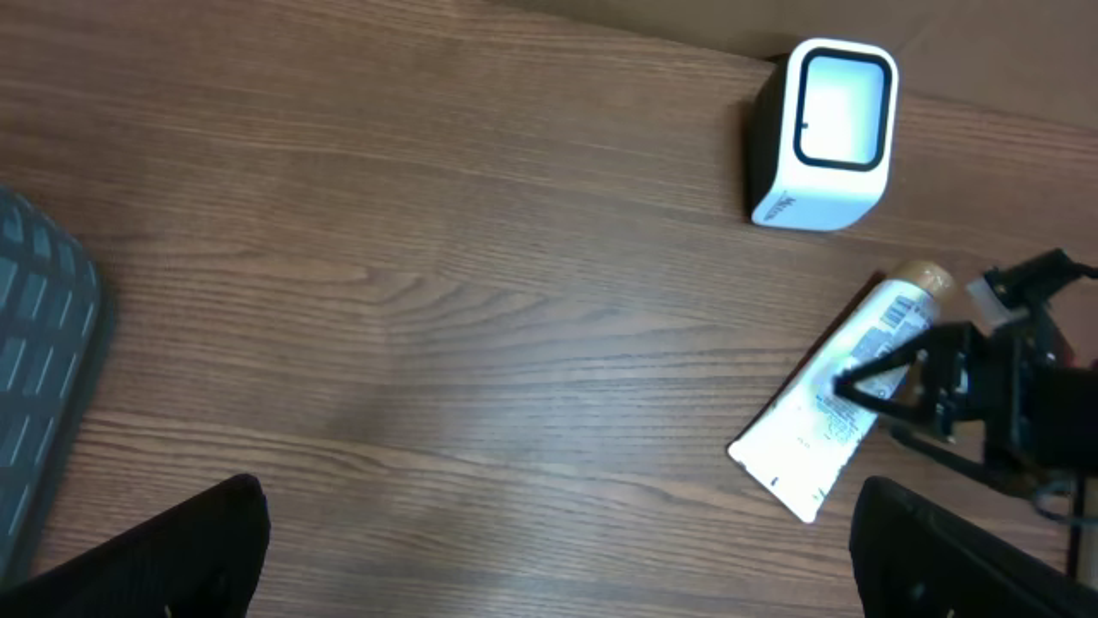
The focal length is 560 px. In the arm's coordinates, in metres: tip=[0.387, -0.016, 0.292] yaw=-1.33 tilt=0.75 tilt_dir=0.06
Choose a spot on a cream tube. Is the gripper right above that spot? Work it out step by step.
Cream tube: at (795, 448)
Going straight down, the gripper lands at: (479, 478)
Gap right in the image ~ 0.232 m
Gap up in the image ~ 0.020 m
Image right, in the arm's axes = (cos(yaw), sin(yaw)) = (cos(-1.33), sin(-1.33)) = (0.238, -0.971)
Image up, in the arm's axes = (-sin(yaw), cos(yaw)) = (0.971, 0.238)
Move = gap right * image right + gap up * image up = 0.232 * (0.238, -0.971) + 0.020 * (0.971, 0.238) = (0.075, -0.221) m
New position = tip + move = (0.387, -0.016) + (0.075, -0.221) = (0.462, -0.237) m
Distance to move = sqrt(0.075**2 + (-0.221)**2) = 0.233 m
Lined up (within 0.02 m)? 0.233 >= 0.02, so no
